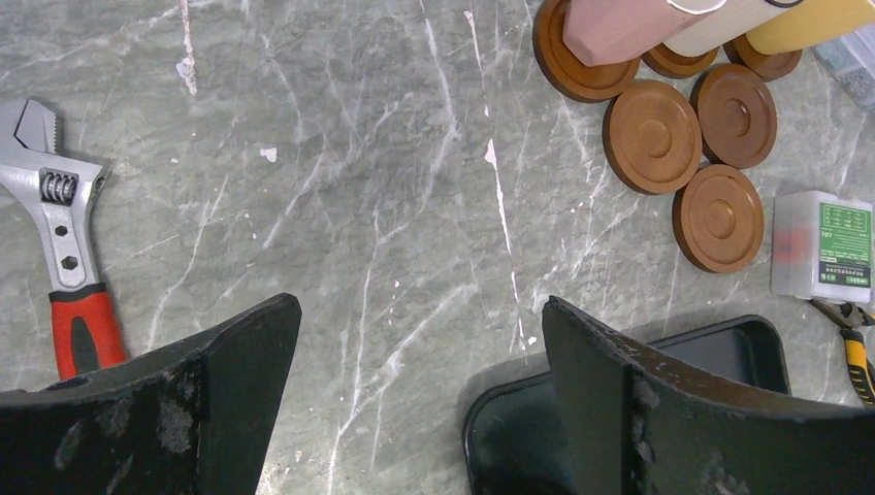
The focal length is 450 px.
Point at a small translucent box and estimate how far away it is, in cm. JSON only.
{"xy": [821, 231], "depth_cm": 43.6}
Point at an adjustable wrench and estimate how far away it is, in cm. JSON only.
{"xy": [53, 183], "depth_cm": 27.7}
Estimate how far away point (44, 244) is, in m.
0.278
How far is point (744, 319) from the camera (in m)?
0.427
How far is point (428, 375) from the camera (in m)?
0.356
